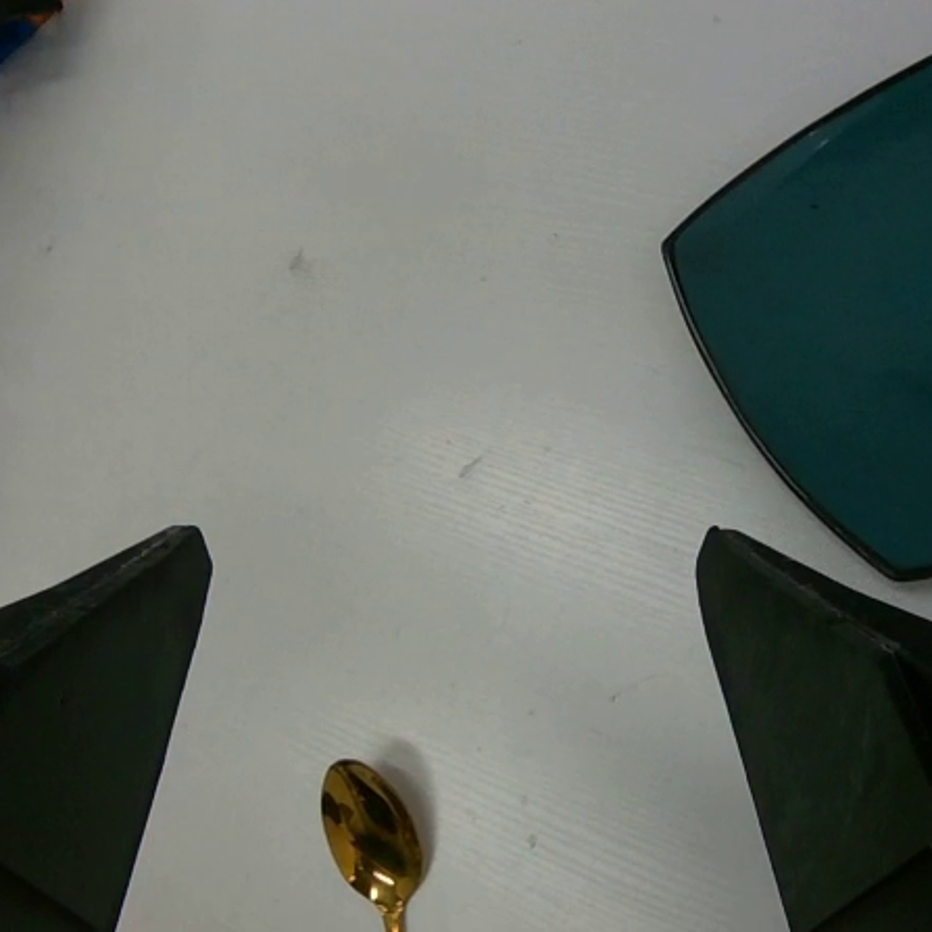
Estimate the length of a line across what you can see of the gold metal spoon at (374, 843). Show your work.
Physical size ≈ 3.8 cm
Opposite edges: (336, 863), (414, 824)
Apparent size = √((414 − 336)² + (863 − 824)²) = 87 px
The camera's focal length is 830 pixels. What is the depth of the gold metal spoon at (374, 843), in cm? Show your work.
Depth = focal length × physical size / apparent size = 830 × 3.8 / 87 = 36.3 cm
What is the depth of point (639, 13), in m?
0.409
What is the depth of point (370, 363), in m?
0.416
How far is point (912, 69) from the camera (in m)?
0.333
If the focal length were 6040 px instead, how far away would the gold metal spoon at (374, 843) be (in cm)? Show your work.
Depth = focal length × physical size / apparent size = 6040 × 3.8 / 87 = 263.8 cm
